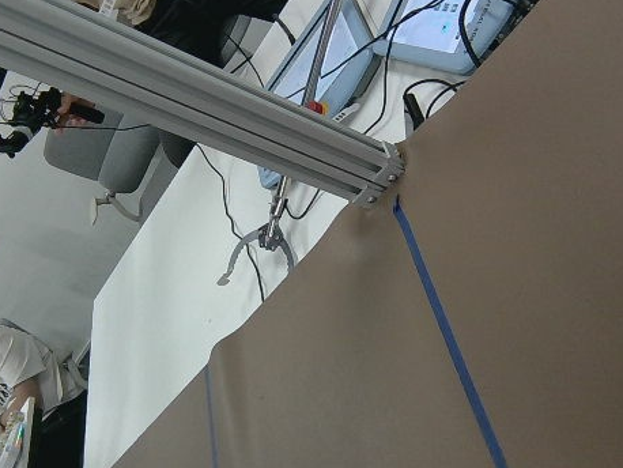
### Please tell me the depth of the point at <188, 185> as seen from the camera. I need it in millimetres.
1411 millimetres.

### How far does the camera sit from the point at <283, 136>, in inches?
22.1 inches.

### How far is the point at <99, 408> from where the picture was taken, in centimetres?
150.7 centimetres.

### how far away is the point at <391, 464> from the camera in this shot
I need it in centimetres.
54.0 centimetres.

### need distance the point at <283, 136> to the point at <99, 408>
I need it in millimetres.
1178 millimetres.

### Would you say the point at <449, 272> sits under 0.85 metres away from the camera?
Yes.

